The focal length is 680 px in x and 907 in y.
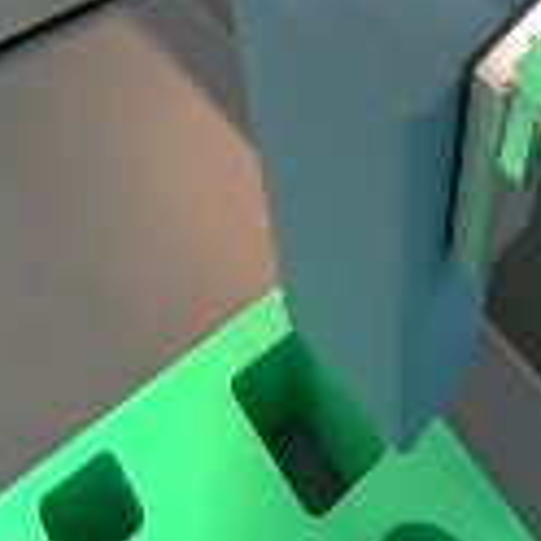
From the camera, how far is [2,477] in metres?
0.294

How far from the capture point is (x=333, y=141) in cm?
12.7

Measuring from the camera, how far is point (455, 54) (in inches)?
4.22

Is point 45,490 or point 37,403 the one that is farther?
point 37,403

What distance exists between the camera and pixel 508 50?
104 millimetres

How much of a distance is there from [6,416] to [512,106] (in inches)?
10.33

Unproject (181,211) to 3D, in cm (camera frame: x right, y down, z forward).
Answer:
(-4.6, -2.3, 36.5)

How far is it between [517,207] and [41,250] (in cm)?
27.8

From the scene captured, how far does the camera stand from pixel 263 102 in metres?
0.141

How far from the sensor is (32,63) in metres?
0.427

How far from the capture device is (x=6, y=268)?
0.349 metres

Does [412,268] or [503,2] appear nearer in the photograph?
[503,2]

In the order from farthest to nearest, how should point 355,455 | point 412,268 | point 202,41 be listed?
1. point 202,41
2. point 355,455
3. point 412,268

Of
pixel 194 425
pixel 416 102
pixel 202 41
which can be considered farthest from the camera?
pixel 202 41

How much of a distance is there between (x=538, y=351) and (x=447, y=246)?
0.631ft

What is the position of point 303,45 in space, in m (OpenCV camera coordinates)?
(0.006, -0.029, 0.118)

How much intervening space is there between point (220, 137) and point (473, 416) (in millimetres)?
185

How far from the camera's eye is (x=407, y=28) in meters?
0.111

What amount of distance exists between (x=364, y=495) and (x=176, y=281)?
146 millimetres

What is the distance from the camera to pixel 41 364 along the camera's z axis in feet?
1.053

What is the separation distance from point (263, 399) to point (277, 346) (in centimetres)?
2.2

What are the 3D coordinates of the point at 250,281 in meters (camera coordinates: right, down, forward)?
(-0.009, 0.004, 0.341)

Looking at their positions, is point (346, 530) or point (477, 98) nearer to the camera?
point (477, 98)
